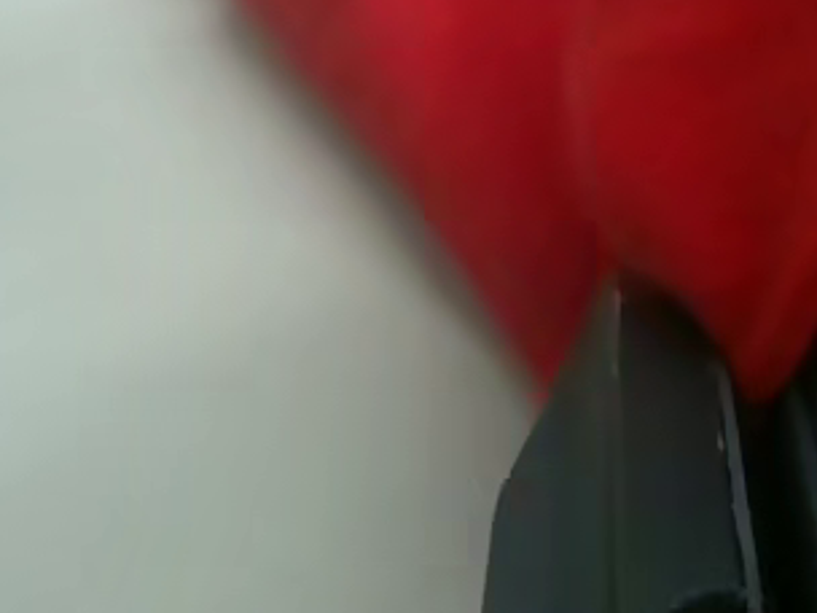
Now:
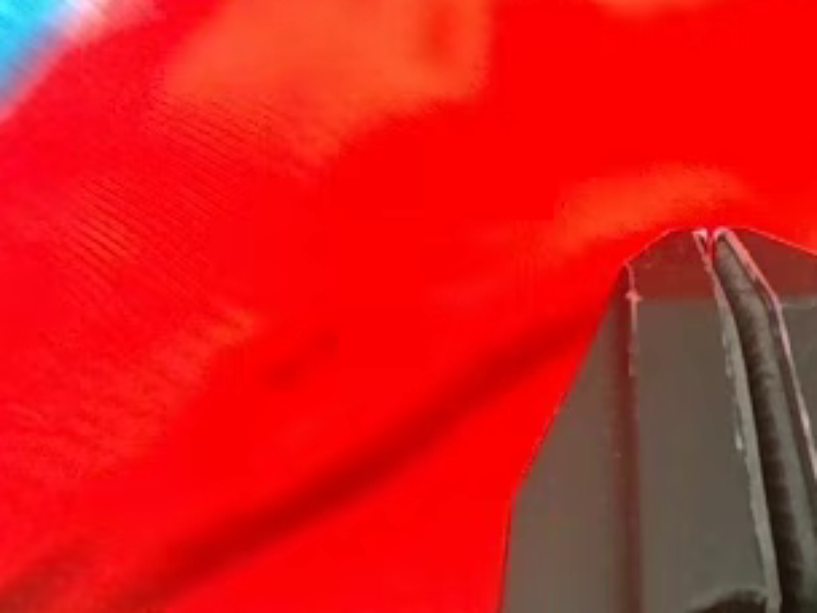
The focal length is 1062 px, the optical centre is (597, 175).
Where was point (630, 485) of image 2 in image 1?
on the gripper
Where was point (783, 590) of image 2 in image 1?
on the gripper
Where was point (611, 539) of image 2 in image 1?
on the gripper
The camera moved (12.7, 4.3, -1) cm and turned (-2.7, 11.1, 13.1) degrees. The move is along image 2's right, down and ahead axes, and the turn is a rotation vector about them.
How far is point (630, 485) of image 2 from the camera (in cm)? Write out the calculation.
Same point in image 1: it moves with the camera, so can't triangulate
Depth ≈ 6.1 cm
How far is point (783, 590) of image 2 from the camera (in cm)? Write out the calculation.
Same point in image 1: it moves with the camera, so can't triangulate
Depth ≈ 5.8 cm
